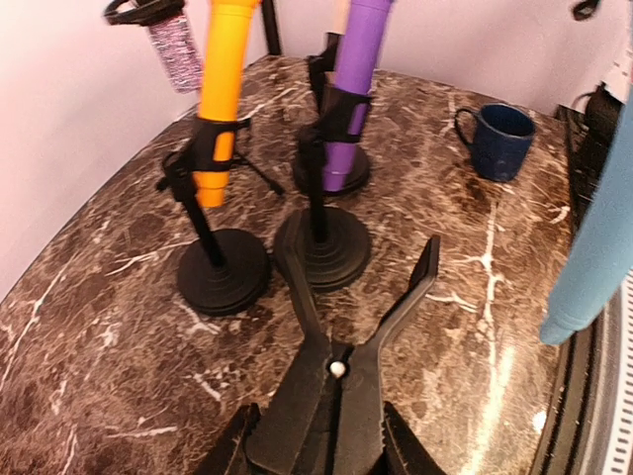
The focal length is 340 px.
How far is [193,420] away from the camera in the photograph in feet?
0.923

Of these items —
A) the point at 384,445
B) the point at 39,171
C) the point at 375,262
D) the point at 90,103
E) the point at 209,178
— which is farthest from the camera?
the point at 90,103

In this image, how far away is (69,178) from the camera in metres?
0.477

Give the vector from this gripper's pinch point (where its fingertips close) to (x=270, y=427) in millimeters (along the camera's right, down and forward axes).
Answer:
(-11, -11, -24)

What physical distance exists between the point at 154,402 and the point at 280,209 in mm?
276

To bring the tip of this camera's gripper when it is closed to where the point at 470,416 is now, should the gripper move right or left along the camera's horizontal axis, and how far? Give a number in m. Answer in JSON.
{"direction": "right", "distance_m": 0.146}

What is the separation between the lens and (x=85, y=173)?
50.3 cm

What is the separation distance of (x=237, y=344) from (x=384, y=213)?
0.233 metres

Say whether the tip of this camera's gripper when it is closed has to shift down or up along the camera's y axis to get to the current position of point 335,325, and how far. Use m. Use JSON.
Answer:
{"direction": "down", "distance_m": 0.032}

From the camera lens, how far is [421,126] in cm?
52.4

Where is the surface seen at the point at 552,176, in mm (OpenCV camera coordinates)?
(380, -97, 428)

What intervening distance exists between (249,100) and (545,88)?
24.66 inches

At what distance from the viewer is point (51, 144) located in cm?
42.4

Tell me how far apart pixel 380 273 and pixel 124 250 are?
337mm

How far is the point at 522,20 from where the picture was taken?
476mm

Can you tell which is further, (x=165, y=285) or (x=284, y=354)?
(x=165, y=285)

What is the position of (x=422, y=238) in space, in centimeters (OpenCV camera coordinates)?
(13.4, 0.0, 38.4)

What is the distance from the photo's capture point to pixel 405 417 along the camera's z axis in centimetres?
26.7

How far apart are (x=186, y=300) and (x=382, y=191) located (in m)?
0.278

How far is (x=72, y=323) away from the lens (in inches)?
14.00

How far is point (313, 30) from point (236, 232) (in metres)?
0.631

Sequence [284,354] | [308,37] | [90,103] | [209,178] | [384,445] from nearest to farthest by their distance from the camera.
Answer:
[384,445] < [209,178] < [284,354] < [90,103] < [308,37]

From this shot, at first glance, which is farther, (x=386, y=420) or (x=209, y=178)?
(x=209, y=178)

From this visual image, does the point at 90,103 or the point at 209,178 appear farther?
the point at 90,103

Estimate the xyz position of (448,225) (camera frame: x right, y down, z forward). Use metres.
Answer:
(0.172, -0.017, 0.393)

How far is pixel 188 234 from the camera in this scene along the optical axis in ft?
1.399

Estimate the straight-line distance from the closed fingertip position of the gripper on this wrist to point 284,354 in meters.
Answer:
0.234
